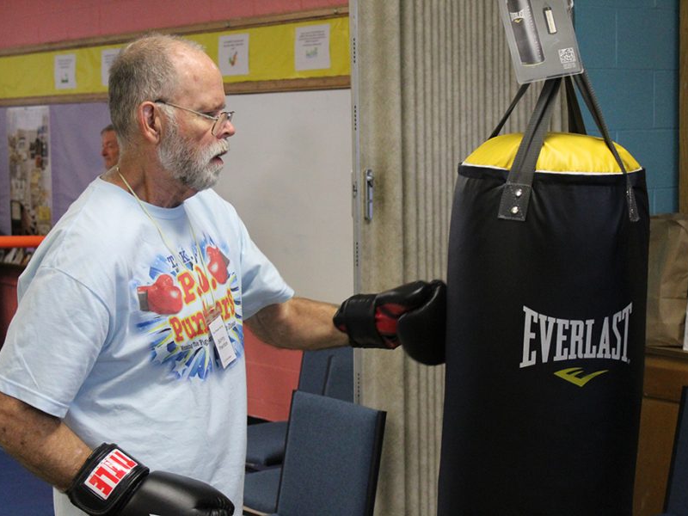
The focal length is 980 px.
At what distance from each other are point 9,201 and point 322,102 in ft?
11.4

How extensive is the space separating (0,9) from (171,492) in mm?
5980

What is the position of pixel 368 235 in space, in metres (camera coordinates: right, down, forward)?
(0.07, -0.06, 2.75)

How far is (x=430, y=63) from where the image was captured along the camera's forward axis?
274cm

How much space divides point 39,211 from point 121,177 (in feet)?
16.3

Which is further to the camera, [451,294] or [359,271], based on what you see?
[359,271]

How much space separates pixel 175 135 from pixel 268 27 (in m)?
2.90

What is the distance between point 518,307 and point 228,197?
11.1ft

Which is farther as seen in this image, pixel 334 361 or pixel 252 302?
pixel 334 361

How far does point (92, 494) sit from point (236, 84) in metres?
3.37

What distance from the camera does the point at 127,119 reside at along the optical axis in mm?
1828

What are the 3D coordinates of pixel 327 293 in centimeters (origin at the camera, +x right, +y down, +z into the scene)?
(-8, 16, 443)

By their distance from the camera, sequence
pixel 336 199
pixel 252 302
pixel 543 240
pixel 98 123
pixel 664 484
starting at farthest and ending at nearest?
pixel 98 123 → pixel 336 199 → pixel 664 484 → pixel 252 302 → pixel 543 240

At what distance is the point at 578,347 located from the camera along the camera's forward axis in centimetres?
161

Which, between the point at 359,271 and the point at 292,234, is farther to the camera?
the point at 292,234

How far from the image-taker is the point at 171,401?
5.77 ft

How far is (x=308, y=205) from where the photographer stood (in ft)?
14.7

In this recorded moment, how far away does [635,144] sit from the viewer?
3830mm

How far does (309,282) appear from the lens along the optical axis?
4511mm

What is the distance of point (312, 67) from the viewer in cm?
436

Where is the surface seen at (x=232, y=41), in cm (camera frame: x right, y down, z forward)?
(-54, -105, 475)

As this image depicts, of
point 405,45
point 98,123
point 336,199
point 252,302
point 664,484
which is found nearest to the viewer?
point 252,302

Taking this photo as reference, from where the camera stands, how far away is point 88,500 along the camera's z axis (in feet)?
5.27
